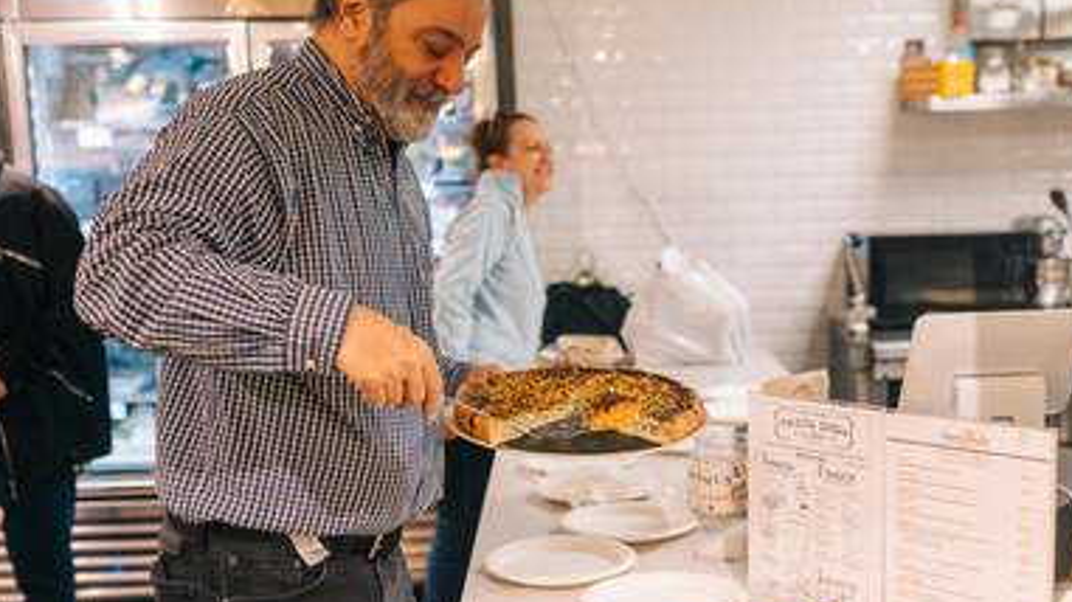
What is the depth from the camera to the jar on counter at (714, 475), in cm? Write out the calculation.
Edge pixels: (716, 425), (716, 524)
True size across the view ≈ 17.6 cm
Apparent size = 524 - 425 = 99 px
Focal length ≈ 1150 px
Depth = focal length × true size / apparent size = 1150 × 17.6 / 99 = 204.4 cm
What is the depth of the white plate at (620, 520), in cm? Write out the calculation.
Edge pixels: (560, 526), (697, 520)
True size across the view ≈ 25.9 cm
Apparent size = √((697 - 560)² + (526 - 520)²) = 137 px
Depth = focal length × true size / apparent size = 1150 × 25.9 / 137 = 217.4 cm
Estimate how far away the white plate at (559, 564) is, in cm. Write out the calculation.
Edge pixels: (483, 560), (636, 560)
True size across the view ≈ 25.7 cm
Apparent size = 636 - 483 = 153 px
Depth = focal length × true size / apparent size = 1150 × 25.7 / 153 = 193.2 cm
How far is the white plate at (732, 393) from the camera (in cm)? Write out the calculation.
Edge pixels: (698, 392), (759, 390)
True size across the view ≈ 17.2 cm
Apparent size = √((759 - 698)² + (392 - 390)²) = 61 px
Depth = focal length × true size / apparent size = 1150 × 17.2 / 61 = 324.3 cm
